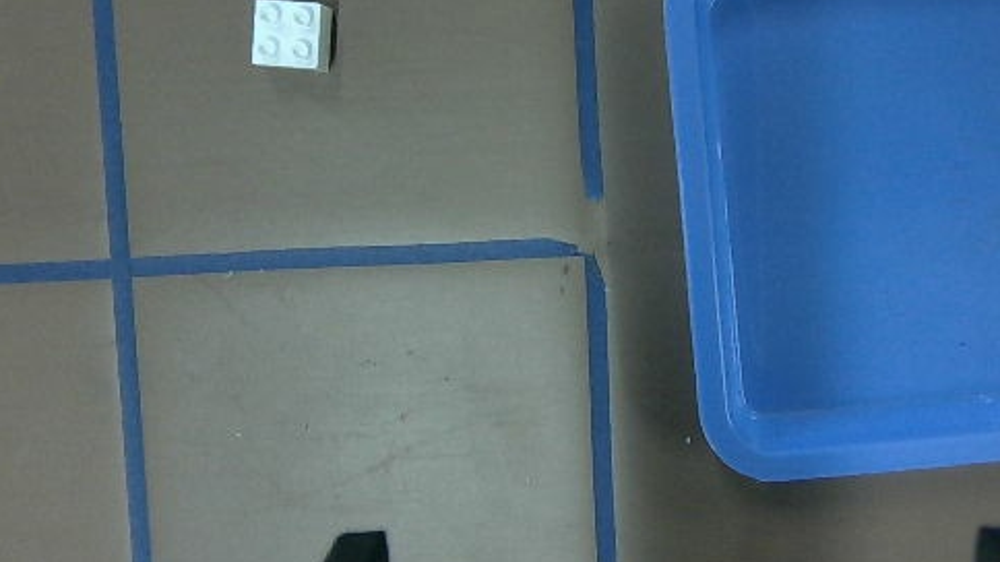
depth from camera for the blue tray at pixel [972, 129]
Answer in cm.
48.3 centimeters

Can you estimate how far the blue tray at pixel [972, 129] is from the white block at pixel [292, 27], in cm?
34.0 centimeters

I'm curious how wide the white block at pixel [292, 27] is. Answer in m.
0.036 meters

